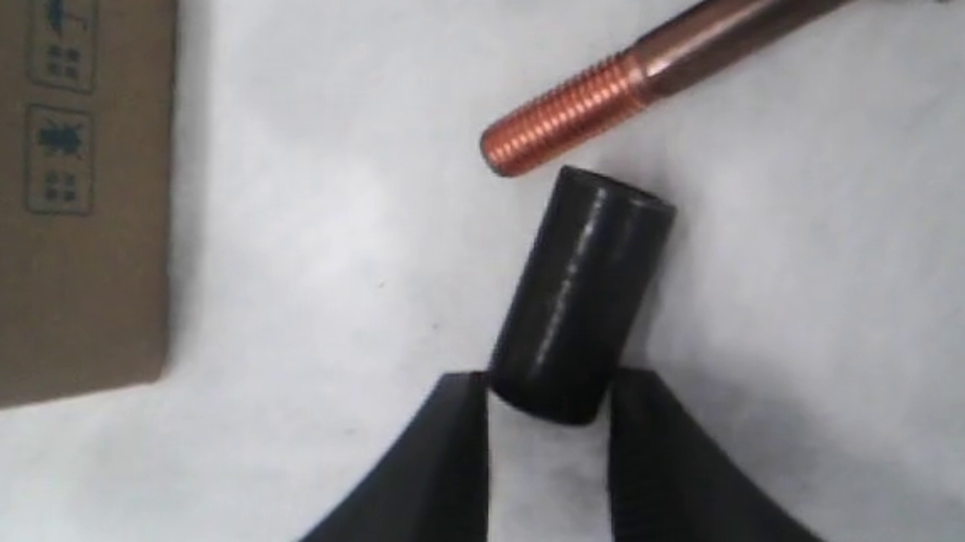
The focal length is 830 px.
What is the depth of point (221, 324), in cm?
16.9
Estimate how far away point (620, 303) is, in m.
0.12
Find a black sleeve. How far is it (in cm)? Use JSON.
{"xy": [586, 295], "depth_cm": 11.9}
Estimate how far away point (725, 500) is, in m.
0.08
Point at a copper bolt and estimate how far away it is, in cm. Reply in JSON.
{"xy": [743, 14], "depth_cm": 12.0}
